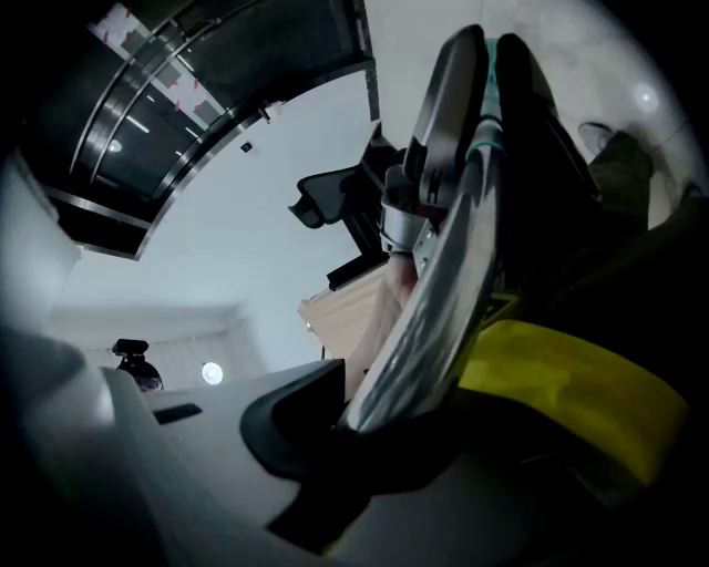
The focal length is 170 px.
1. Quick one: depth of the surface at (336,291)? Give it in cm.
120.1 centimetres
